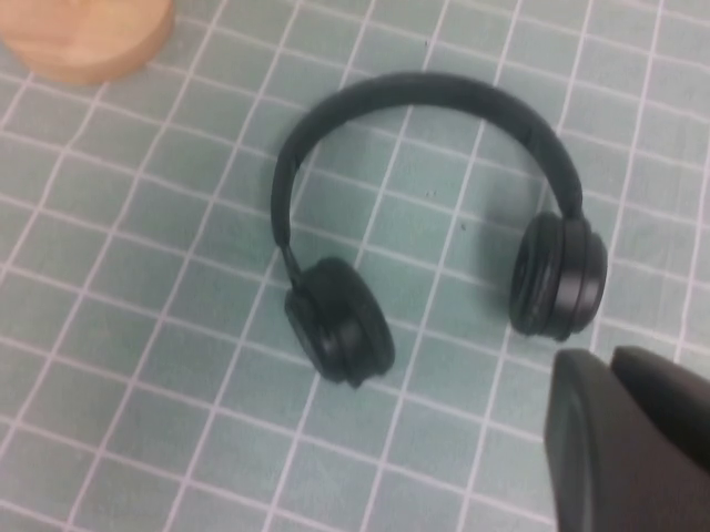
[request] So how far away from us is the headphones @ (338, 323) in this picture? A rough figure will do.
[reply] Around 33 centimeters.
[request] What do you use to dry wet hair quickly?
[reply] A hair dryer
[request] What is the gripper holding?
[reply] It doesn't appear to be holding anything.
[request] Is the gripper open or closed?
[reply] I can't tell for sure, because only a dark part of it shows at the lower right edge.
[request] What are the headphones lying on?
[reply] The headphones are lying on a green surface with a pale grid of lines.
